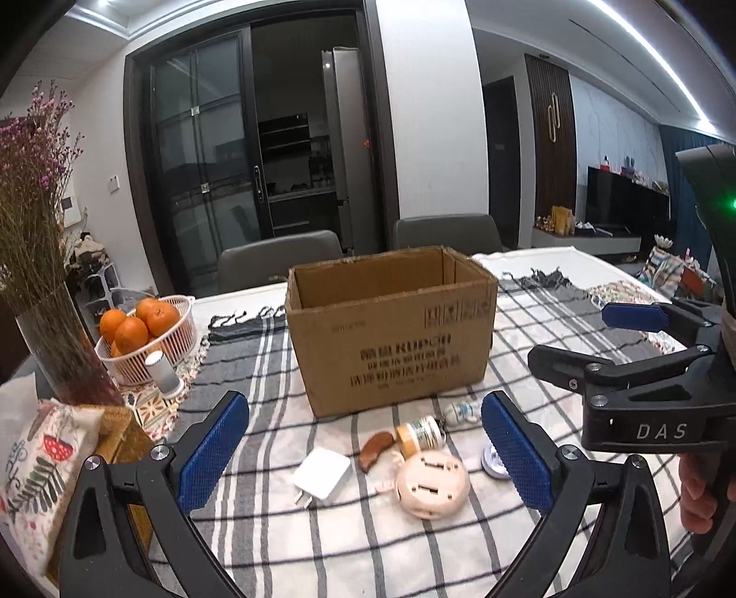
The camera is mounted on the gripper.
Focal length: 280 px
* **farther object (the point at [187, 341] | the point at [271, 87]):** the point at [271, 87]
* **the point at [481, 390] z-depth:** 0.347 m
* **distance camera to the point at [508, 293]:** 0.573 m
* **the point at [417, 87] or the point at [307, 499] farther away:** the point at [417, 87]
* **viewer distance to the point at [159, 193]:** 1.290 m
